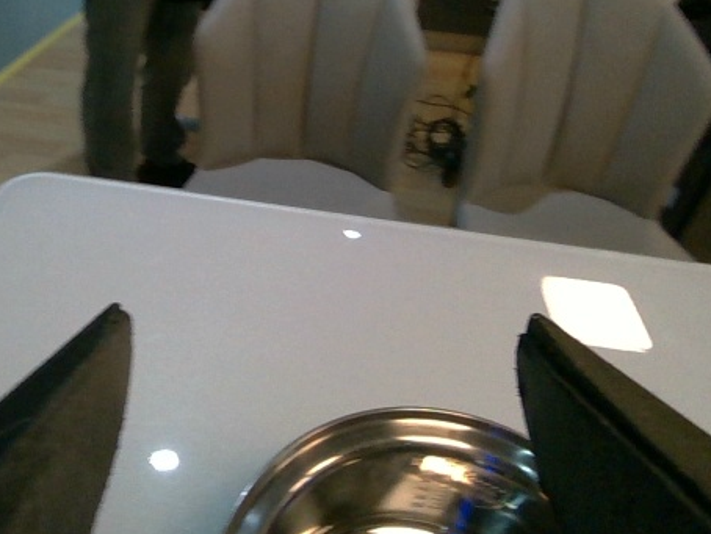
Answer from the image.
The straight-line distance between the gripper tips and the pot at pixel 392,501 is thirty centimetres.
